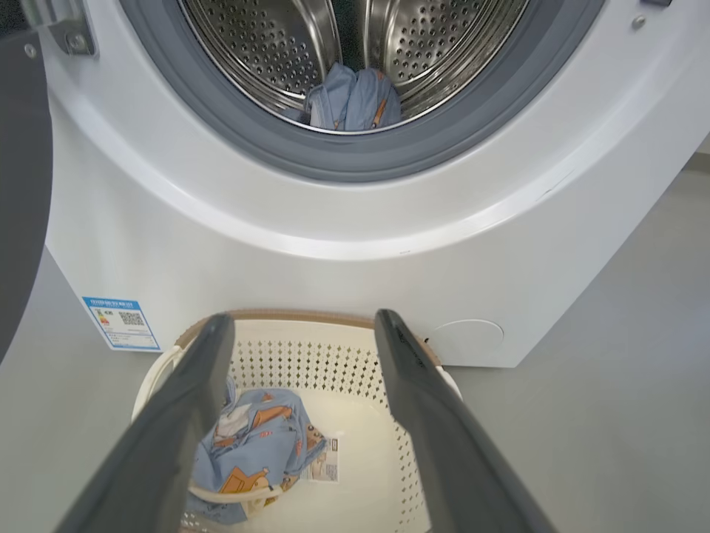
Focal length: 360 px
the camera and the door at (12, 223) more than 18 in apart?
Nope
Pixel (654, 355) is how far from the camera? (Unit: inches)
24.5 in
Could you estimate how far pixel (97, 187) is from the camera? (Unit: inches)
11.2 in
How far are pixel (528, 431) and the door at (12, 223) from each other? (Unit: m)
0.575 m
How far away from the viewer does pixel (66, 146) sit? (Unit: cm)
25.7 cm
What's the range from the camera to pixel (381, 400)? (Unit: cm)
48.6 cm
